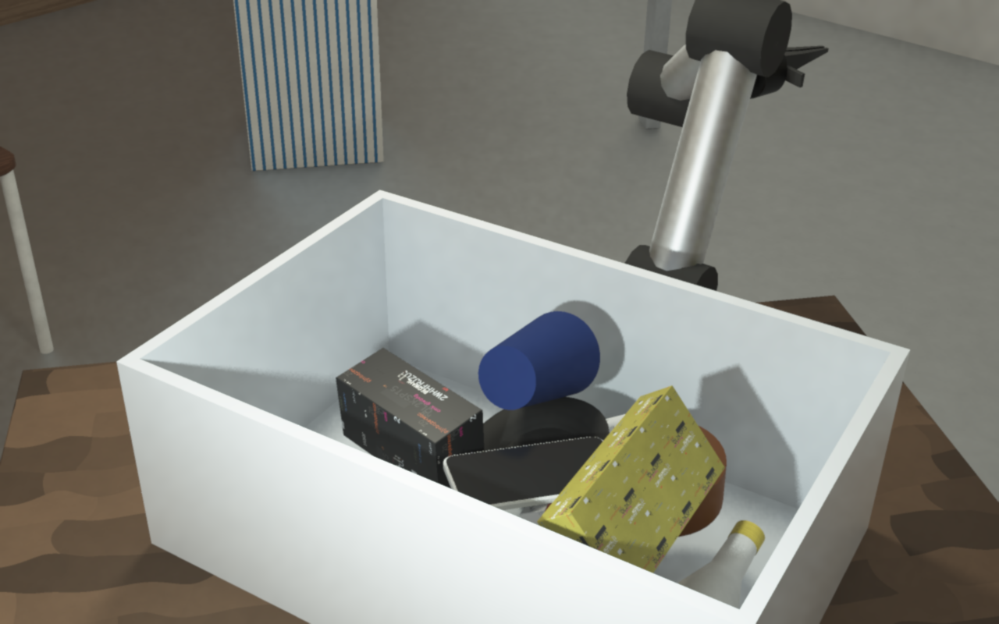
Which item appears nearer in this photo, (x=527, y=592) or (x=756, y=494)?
(x=527, y=592)

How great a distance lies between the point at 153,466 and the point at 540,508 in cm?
36.4

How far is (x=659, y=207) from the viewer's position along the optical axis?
3.233 meters

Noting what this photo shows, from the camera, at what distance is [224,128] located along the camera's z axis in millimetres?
3623

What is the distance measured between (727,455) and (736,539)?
0.568 ft

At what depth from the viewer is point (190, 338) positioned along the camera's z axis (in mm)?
1139

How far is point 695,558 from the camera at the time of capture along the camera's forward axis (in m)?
1.189

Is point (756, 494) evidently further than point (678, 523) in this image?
Yes

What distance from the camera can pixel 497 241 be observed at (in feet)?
4.256

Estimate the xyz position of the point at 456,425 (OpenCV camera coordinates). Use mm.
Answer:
(-38, 102, 1089)

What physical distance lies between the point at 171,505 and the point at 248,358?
0.551 feet

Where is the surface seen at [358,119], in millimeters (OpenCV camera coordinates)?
(-390, -533, 3354)

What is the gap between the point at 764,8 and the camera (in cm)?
127.9

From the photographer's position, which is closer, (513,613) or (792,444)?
(513,613)

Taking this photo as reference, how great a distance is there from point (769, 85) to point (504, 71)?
259.2 cm

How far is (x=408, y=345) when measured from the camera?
1446 millimetres

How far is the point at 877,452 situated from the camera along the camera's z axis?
1.127 meters
